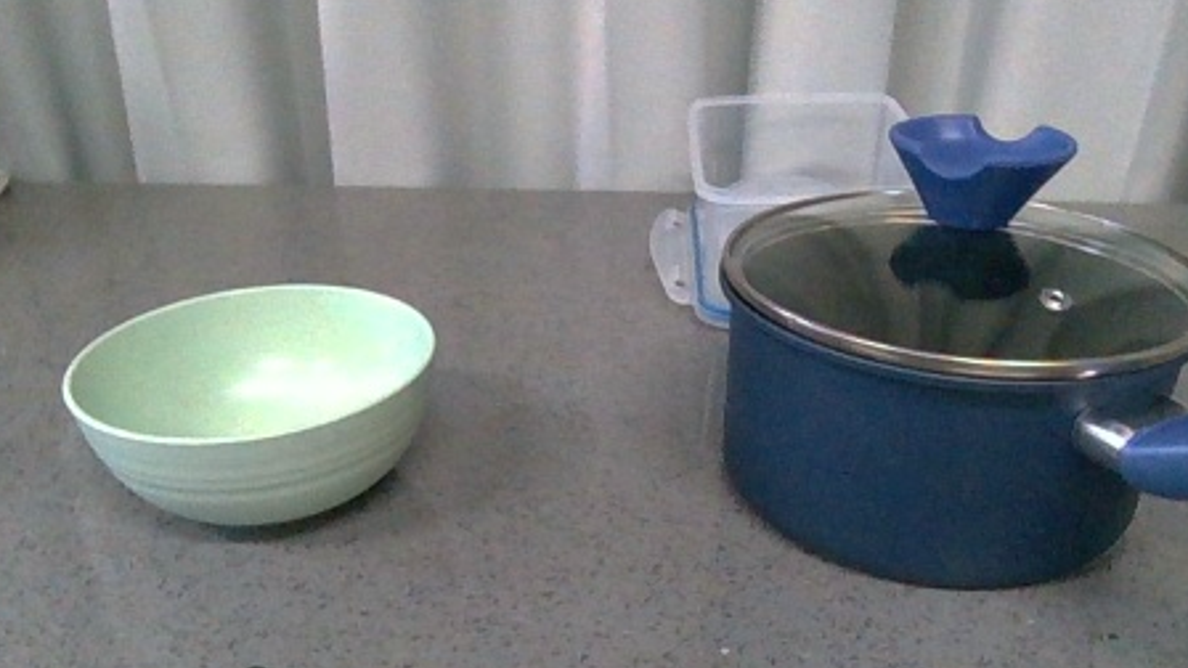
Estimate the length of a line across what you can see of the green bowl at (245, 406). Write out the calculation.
True span ≈ 12.3 cm
Opposite edges: (67, 404), (422, 404)
Apparent span = 422 - 67 = 355 px
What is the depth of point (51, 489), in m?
0.42
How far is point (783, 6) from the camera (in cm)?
70.1
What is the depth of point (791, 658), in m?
0.34
